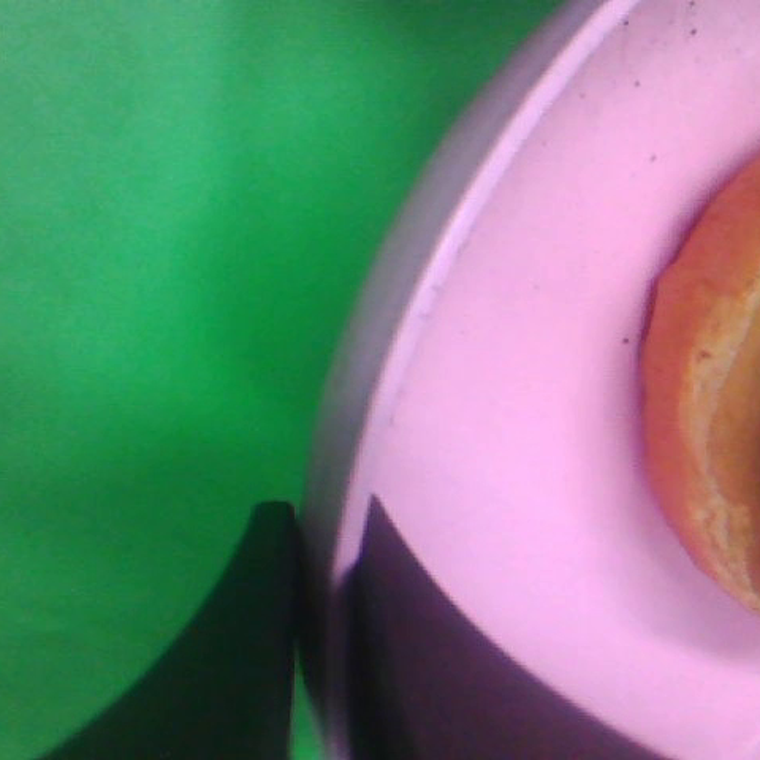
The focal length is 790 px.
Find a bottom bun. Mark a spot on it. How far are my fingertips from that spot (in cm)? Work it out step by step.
Where the fingertips would meet: at (301, 556), depth ≈ 12.0 cm
Bottom bun: at (725, 426), depth ≈ 13.0 cm
Forward = object depth − fingertip depth = 13.0 − 12.0 = 1.0 cm
Right of the fingertips ≈ 6.9 cm
Down from the fingertips ≈ -1.9 cm
Straight-line distance = √(forward² + right² + down²) = √(1.0² + 6.9² + (-1.9)²) = 7.2 cm
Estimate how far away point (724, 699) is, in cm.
15.6
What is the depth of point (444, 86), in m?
0.216
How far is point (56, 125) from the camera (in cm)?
17.7
